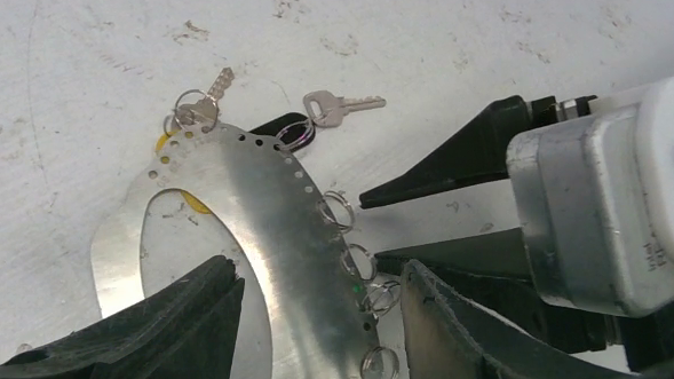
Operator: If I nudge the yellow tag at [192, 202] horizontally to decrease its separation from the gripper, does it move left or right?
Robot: right
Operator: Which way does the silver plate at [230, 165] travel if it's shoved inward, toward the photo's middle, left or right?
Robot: right
